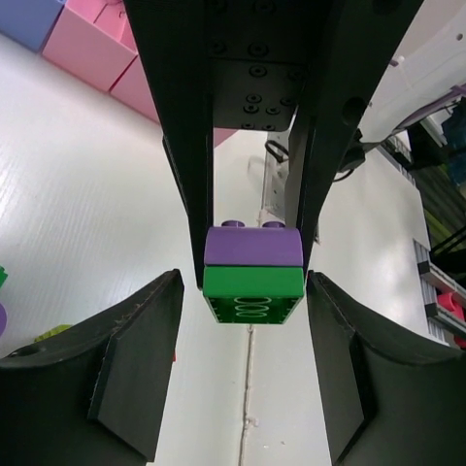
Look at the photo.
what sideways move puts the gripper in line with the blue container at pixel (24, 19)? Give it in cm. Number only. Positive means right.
-21.4
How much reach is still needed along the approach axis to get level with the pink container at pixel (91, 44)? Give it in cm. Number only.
30.8
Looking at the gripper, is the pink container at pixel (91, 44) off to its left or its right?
left
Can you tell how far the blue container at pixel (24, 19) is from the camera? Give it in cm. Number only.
35.7
